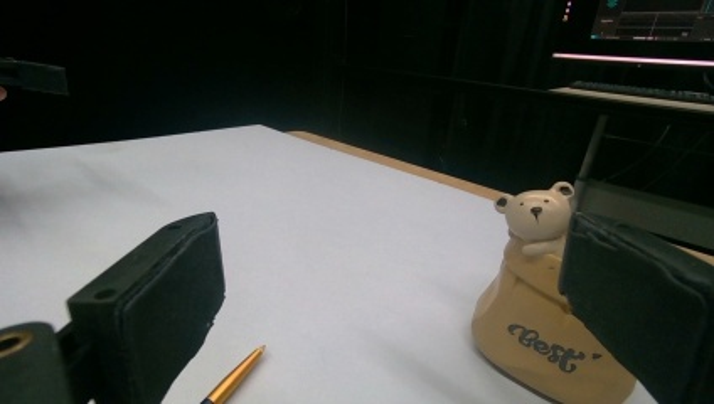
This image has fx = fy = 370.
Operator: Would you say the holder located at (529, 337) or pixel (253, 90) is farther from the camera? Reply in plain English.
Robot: It would be pixel (253, 90).
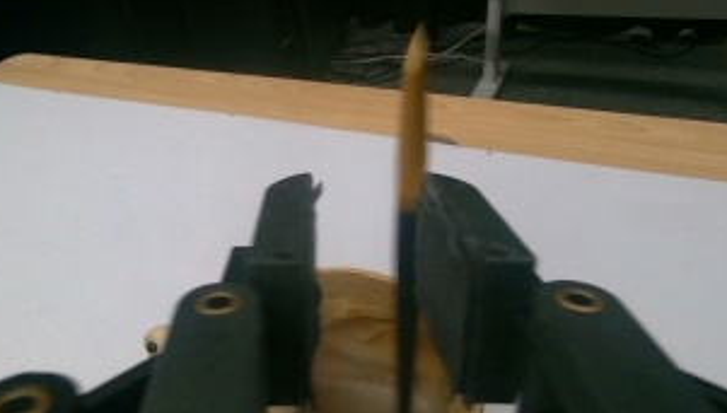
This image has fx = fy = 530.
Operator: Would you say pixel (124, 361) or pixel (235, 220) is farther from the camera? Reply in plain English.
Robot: It would be pixel (235, 220).
